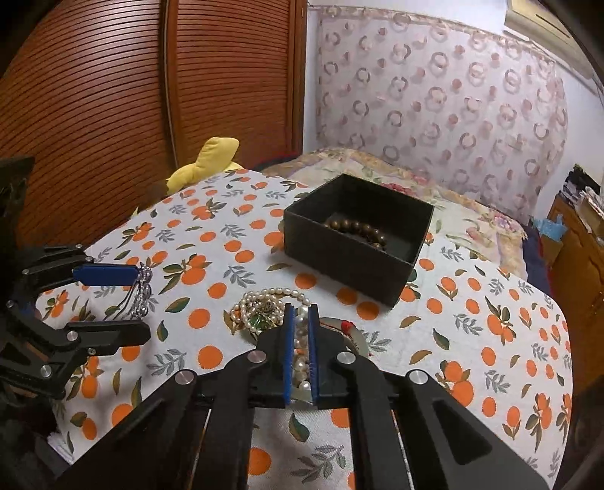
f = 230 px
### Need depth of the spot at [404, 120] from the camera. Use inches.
approximately 61.9 in

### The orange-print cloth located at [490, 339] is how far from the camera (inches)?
approximately 6.5 in

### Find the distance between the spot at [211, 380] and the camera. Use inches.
approximately 2.7 in

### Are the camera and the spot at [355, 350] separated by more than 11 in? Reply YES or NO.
NO

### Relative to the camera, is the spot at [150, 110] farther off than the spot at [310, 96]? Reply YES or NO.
NO

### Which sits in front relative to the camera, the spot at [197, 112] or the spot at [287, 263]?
the spot at [287, 263]

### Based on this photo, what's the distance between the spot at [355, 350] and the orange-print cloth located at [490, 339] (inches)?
approximately 6.2 in

